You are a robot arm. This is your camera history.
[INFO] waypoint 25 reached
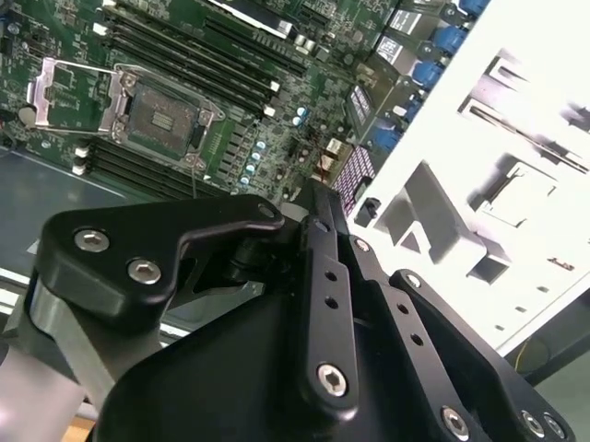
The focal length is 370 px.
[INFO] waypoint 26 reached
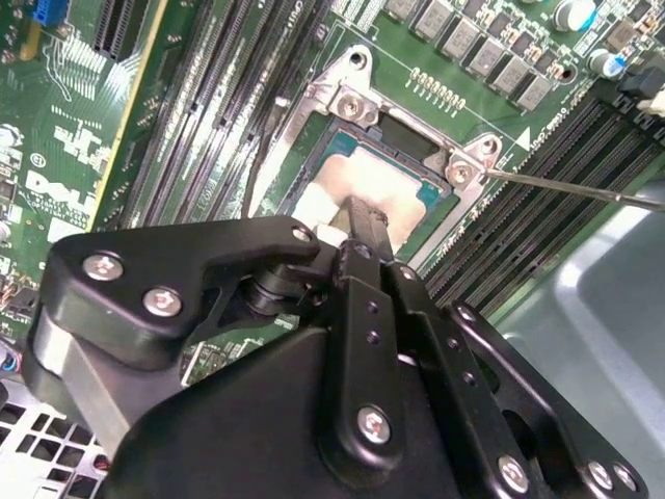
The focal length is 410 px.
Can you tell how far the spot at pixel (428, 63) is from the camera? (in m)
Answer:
0.133
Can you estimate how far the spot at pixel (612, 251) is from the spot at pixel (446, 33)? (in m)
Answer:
0.109
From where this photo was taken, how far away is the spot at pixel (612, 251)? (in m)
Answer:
0.164
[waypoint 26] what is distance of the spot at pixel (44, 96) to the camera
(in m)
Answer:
0.137
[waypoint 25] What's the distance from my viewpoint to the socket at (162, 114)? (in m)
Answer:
0.335
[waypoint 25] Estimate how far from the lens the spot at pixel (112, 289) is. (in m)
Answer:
0.064
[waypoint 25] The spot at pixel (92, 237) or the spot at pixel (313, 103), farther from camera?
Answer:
spot at pixel (313, 103)
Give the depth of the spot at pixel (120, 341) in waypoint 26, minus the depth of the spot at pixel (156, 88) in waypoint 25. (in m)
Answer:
-0.260
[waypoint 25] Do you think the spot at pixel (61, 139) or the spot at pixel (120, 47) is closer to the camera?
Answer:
spot at pixel (120, 47)
